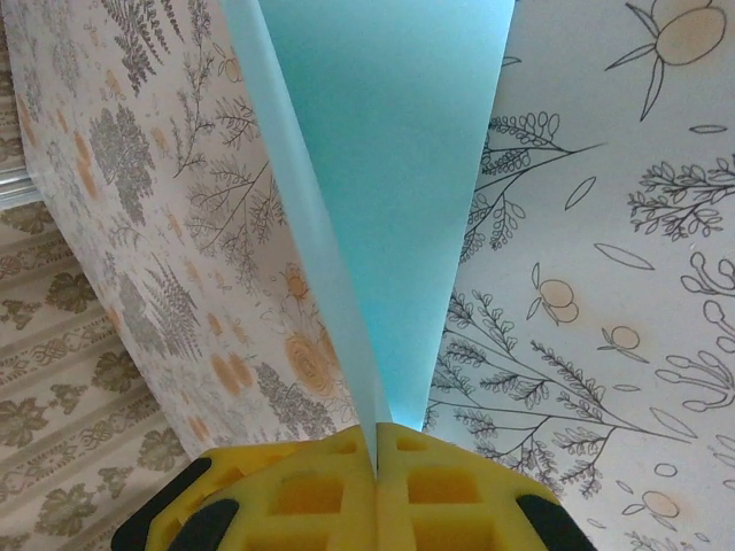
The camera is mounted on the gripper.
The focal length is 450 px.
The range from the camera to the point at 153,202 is 32.4 cm.
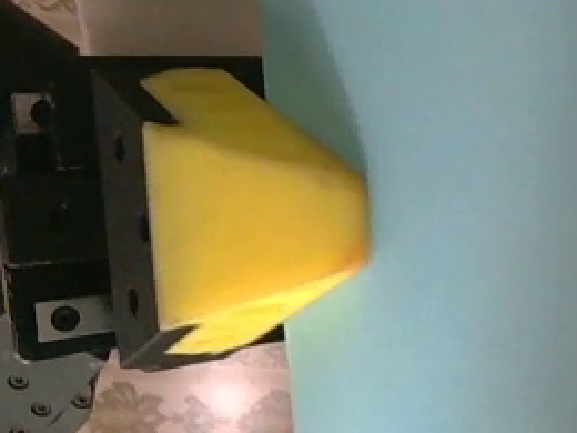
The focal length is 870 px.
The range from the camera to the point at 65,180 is 19.7 cm.
